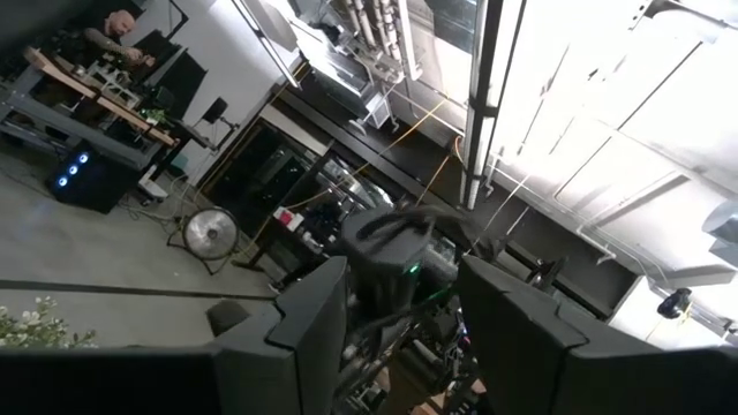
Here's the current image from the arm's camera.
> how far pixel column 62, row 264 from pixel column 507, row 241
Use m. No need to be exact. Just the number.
3.93
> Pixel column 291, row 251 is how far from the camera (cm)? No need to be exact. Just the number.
403
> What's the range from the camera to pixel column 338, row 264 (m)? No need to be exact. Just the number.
0.10
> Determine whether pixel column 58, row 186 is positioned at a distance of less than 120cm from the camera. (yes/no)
no
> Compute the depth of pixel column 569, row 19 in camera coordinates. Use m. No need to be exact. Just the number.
1.84
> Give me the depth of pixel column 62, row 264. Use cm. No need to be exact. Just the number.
182
